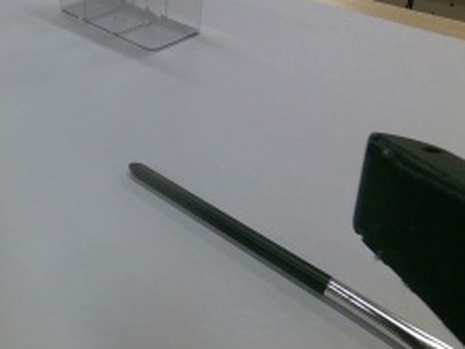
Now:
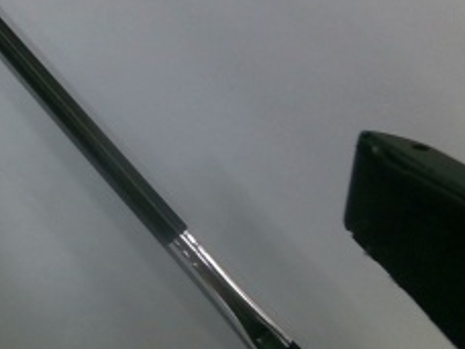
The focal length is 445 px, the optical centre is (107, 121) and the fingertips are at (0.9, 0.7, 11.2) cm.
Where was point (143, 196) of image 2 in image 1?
[291, 262]
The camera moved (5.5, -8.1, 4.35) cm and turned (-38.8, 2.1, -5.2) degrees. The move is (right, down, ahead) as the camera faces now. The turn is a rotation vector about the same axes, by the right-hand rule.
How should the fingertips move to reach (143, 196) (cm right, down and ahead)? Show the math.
In image 1: (291, 262)
Lens distortion: small
With the camera's turn undone = (291, 262) rotated by (38.8, -2.1, 5.2) degrees = (274, -35)
Shift in y = -35 − 196 = -231 px
Pixels from centre = -35 − 121 = -156 px
Depth = (focal length × move down − pixels from centre × move ahead) / shift = (445 × (-8.1) − (-156) × 4.35) / (-231) = (-3604.5 − (-678.6)) / (-231) = -2925.9 / (-231) = 12.7 cm
Right of the camera = (x − centre x) × depth / focal length = (143 − 107) × 12.7 / 445 = 1.0 cm
Down from the camera = (y − centre y) × depth / focal length = (196 − 121) × 12.7 / 445 = 2.1 cm
From the fingertips = (right, down, depth) − fingertips = (1.0, 2.1, 12.7) − (0.9, 0.7, 11.2) = (0.1, 1.4, 1.5) cm
Would closing now pinch that exact spot? no
